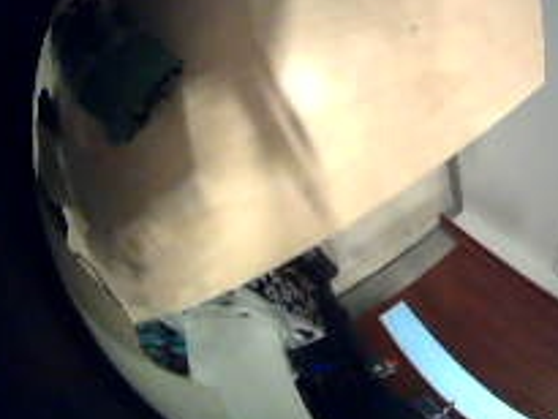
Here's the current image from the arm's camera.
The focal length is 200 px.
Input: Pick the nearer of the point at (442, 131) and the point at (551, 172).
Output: point at (442, 131)
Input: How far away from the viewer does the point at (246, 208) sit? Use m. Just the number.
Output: 0.095
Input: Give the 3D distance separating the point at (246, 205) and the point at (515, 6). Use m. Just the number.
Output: 0.199
